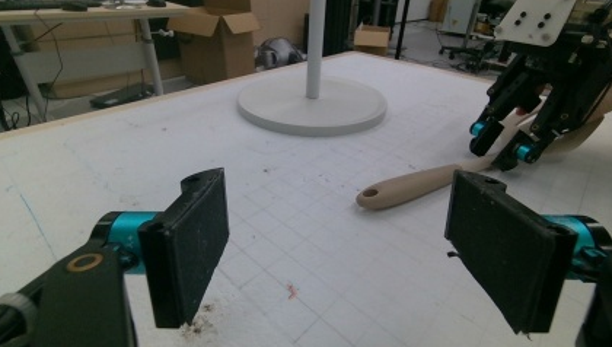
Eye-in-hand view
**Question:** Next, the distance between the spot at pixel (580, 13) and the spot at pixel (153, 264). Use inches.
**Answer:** Best guess: 13.7 inches.

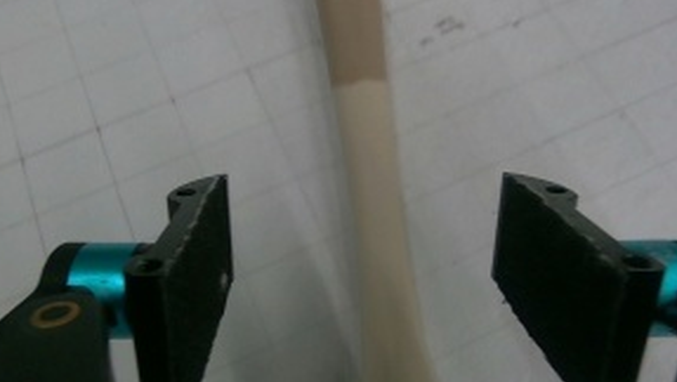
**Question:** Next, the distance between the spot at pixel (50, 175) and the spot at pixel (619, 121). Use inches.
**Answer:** Best guess: 6.5 inches.

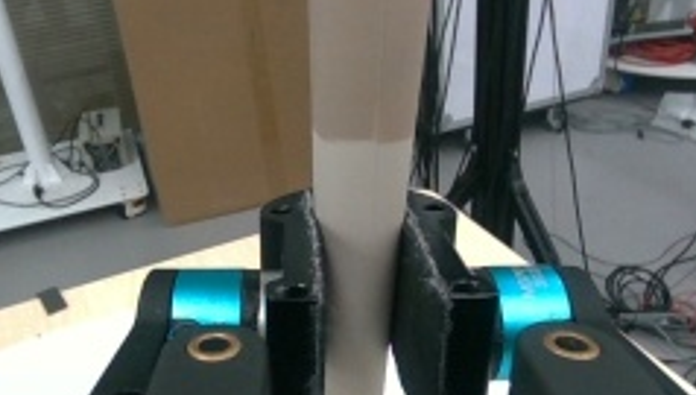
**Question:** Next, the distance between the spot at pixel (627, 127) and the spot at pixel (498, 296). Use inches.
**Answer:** Best guess: 104.0 inches.

